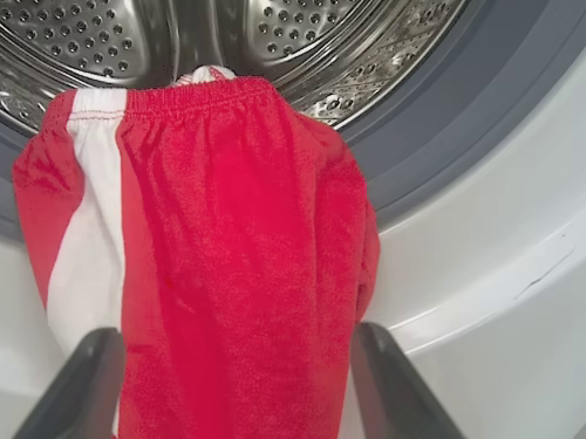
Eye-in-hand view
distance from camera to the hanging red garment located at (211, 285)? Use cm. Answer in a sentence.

That's 23 cm.

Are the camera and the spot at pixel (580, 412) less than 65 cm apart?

Yes

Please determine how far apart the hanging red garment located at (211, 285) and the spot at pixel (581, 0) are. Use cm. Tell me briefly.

Best guess: 18 cm.

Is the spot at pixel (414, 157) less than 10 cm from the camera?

No

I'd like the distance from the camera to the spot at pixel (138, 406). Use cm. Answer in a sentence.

That's 23 cm.

